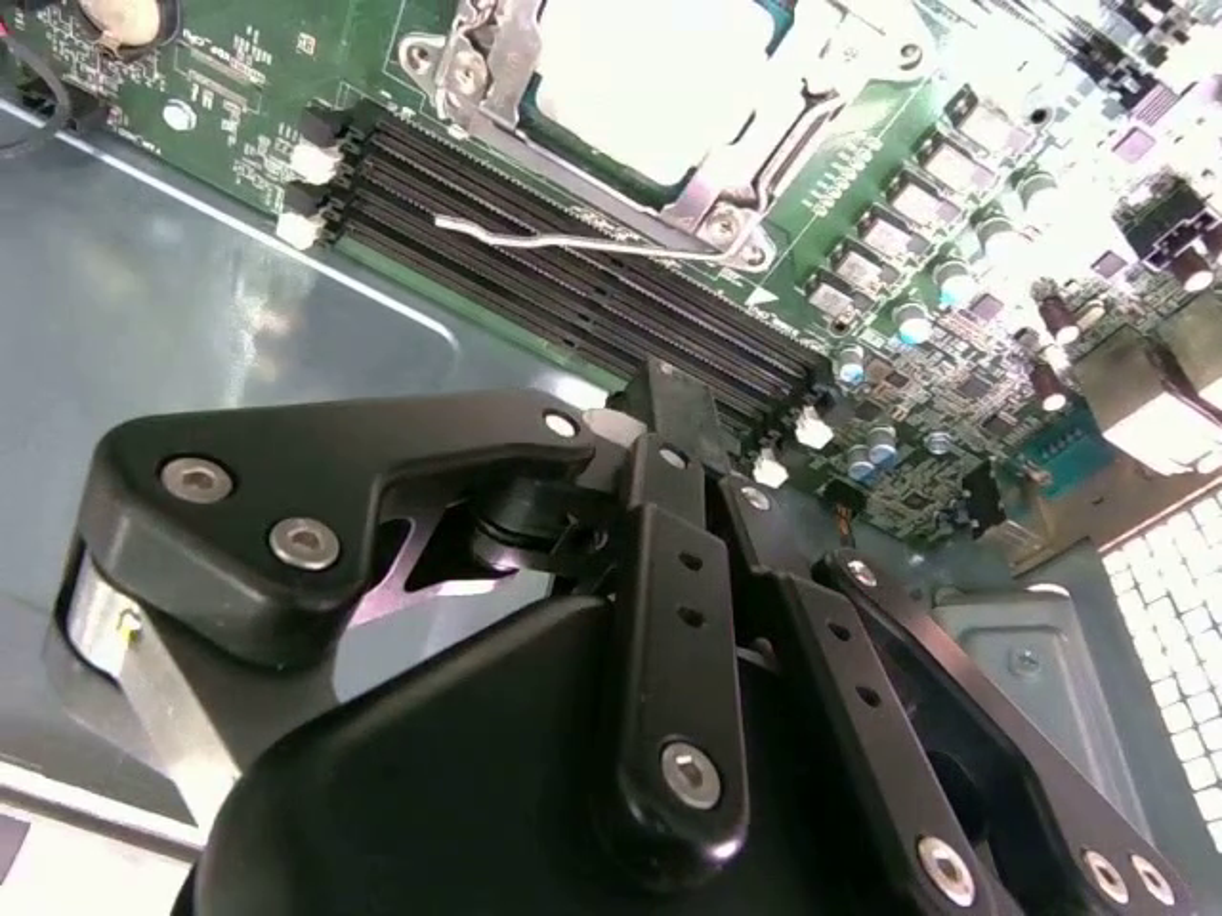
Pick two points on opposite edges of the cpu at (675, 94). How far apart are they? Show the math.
True span ~ 4.9 cm
Endpoints: (535, 94), (755, 94)
Apparent span = 755 - 535 = 220 px
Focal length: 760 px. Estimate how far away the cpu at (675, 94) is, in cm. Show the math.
Depth = focal length * true span / apparent span = 760 * 4.9 / 220 = 16.9 cm
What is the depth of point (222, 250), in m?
0.201
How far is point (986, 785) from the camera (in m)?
0.093
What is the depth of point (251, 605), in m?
0.066
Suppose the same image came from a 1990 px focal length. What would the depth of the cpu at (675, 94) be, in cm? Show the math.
Depth = focal length * true span / apparent span = 1990 * 4.9 / 220 = 44.3 cm
